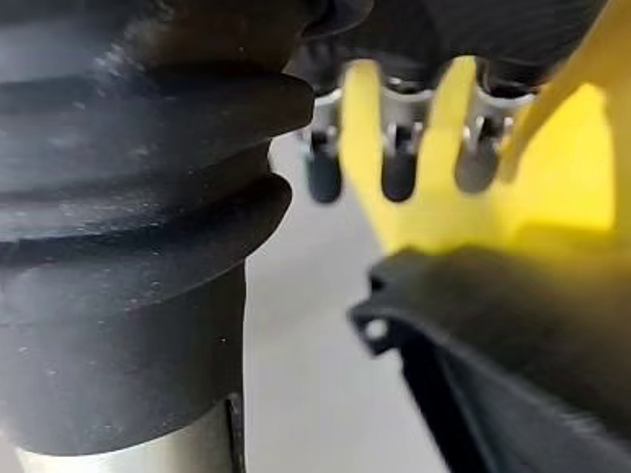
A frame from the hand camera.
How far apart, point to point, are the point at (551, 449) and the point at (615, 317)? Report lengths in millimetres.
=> As the crow flies, the point at (551, 449) to the point at (615, 317) is 32 mm.
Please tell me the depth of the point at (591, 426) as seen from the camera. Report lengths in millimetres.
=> The camera depth at the point at (591, 426) is 76 mm.
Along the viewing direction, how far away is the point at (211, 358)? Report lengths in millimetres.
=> Looking through the camera, the point at (211, 358) is about 68 mm away.
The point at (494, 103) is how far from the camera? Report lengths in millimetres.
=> In camera coordinates, the point at (494, 103) has a depth of 128 mm.
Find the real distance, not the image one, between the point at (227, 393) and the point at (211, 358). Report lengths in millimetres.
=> The point at (211, 358) lies at a distance from the point at (227, 393) of about 10 mm.
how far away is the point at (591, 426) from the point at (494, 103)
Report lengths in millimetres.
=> The segment joining the point at (494, 103) and the point at (591, 426) has a length of 84 mm.
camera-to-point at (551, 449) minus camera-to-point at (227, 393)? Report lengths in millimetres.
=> In this image, the point at (551, 449) is behind the point at (227, 393) by roughly 28 mm.
